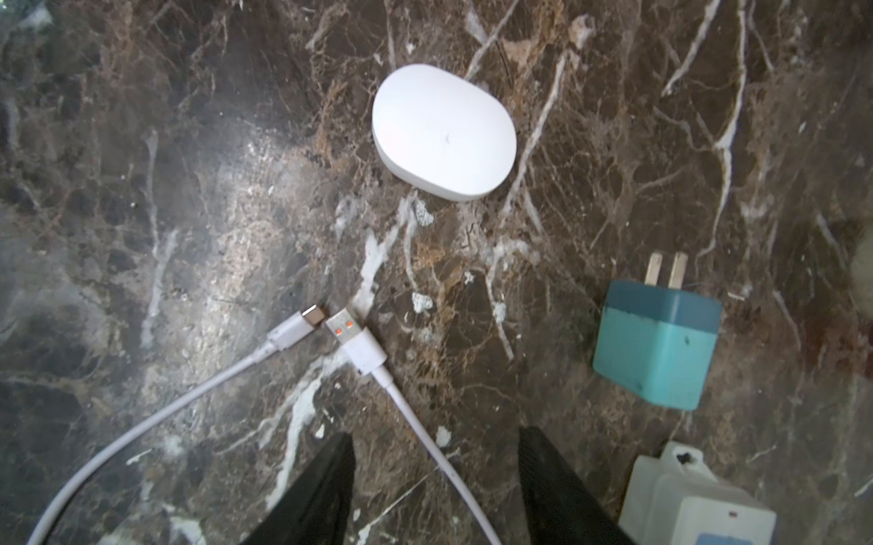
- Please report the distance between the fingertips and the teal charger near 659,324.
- 0.10 m.
